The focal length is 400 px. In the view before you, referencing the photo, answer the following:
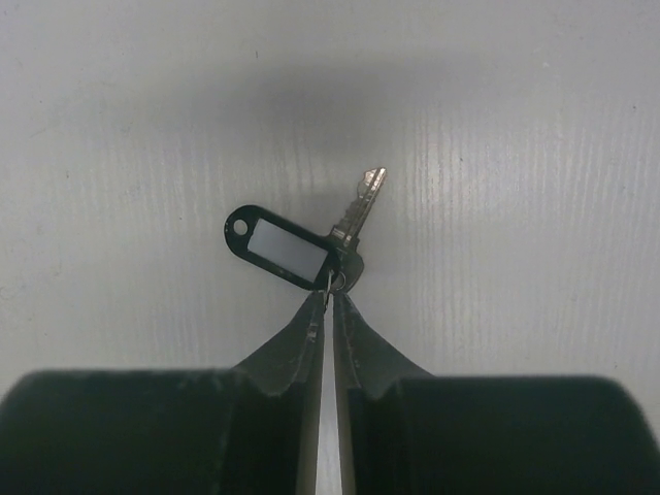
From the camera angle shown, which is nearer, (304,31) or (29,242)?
(304,31)

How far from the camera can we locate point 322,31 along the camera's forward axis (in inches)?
5.58

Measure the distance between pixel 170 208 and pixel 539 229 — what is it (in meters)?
0.143

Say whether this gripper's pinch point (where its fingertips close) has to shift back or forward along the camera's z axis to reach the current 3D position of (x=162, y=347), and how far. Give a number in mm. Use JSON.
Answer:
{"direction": "forward", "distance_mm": 23}

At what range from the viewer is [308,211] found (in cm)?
15.6

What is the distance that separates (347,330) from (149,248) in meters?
0.101

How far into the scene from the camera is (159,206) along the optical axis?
0.159m

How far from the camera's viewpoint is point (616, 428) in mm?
31

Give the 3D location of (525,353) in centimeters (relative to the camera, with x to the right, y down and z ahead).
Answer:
(7.9, 4.1, 16.2)

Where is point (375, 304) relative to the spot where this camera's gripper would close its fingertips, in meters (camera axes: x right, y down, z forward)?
(0.019, 0.003, 0.013)

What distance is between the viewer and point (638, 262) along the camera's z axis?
152mm

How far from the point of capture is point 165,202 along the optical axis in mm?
158

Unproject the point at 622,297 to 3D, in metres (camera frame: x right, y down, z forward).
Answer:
(0.113, 0.017, 0.155)

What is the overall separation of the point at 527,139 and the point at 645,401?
118 millimetres

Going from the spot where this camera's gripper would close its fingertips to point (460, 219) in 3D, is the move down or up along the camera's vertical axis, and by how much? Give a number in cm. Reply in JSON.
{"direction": "up", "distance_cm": 3.0}

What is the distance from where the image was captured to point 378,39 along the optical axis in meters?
0.141

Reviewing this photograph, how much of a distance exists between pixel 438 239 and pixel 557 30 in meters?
0.082

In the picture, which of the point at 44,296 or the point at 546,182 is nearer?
the point at 546,182

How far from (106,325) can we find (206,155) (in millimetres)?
86

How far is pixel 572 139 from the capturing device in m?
0.144

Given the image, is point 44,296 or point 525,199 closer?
point 525,199

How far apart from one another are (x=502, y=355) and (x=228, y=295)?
0.377 feet

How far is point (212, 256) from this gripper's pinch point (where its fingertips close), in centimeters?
5.1

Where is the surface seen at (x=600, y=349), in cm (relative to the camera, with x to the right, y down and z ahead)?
(10.8, 3.9, 16.0)

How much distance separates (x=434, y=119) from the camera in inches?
5.74
